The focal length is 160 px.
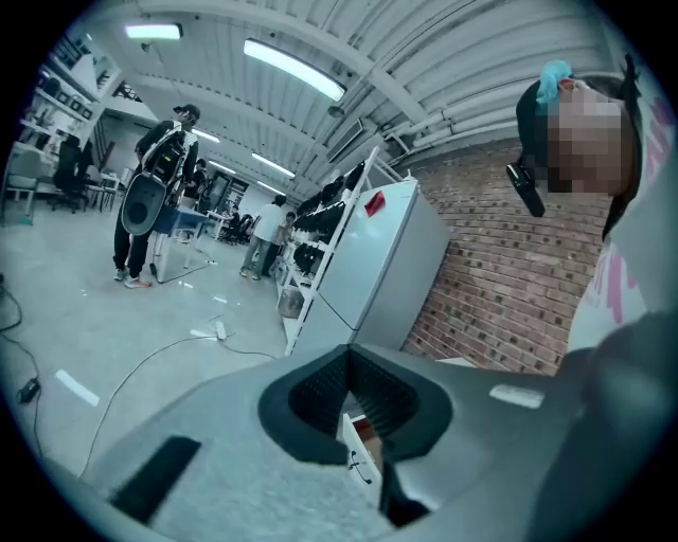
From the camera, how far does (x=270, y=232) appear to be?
2646 mm

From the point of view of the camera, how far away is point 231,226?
13.914 feet

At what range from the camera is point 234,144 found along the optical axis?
3.047 m

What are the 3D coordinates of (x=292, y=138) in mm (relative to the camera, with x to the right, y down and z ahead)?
(-967, -2424, 2449)

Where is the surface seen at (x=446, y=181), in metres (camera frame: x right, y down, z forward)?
(0.970, -0.811, 1.261)

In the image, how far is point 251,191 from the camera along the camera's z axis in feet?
13.881

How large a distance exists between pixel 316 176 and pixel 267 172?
1.529 metres

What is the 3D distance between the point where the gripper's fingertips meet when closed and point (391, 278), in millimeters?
736

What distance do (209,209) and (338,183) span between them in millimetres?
4632

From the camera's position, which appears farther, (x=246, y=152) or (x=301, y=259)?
(x=246, y=152)

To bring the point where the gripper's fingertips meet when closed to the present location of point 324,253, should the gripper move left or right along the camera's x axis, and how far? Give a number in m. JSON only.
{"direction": "left", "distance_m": 0.174}

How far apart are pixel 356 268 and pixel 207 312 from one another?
145.5 cm

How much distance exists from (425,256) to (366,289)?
447 millimetres

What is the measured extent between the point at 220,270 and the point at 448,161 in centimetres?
343.1

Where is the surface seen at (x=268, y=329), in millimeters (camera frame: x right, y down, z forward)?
(-775, 647, 1482)

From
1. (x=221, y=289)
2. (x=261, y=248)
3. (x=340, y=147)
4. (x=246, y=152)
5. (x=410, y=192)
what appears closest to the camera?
(x=410, y=192)

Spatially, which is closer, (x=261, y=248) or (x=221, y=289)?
(x=221, y=289)

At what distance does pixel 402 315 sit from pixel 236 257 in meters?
3.762

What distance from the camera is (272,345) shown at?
4.229 feet

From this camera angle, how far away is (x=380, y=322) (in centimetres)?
85.2

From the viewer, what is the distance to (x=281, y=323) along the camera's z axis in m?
1.711

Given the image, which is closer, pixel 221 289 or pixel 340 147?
pixel 221 289

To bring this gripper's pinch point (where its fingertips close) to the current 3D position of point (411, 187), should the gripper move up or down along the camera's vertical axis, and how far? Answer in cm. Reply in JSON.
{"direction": "up", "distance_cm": 46.9}

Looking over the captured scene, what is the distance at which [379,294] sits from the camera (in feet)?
2.601

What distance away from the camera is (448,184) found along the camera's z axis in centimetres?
123.0

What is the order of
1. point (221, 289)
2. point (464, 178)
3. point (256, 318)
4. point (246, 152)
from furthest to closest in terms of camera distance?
point (246, 152), point (221, 289), point (256, 318), point (464, 178)

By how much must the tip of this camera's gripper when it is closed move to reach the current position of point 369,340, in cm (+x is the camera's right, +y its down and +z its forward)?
(13.1, 36.1, 73.4)
